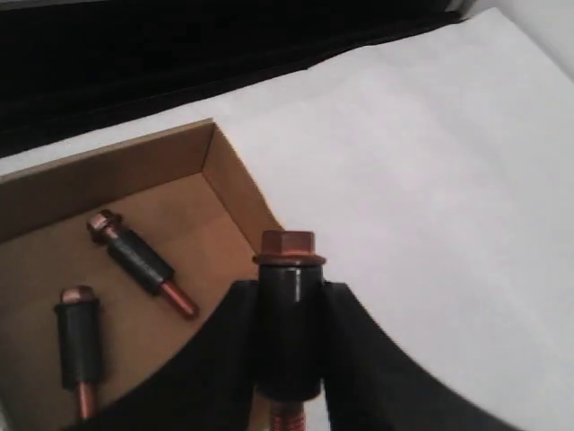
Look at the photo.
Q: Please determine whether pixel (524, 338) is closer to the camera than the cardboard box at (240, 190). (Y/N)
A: N.
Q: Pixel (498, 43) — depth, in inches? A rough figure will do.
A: 21 in.
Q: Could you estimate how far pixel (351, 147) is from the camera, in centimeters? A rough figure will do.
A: 35 cm.
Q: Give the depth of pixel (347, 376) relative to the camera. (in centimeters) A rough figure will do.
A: 8 cm.
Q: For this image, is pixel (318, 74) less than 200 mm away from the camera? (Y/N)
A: N.
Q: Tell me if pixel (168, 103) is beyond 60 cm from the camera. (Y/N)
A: N.
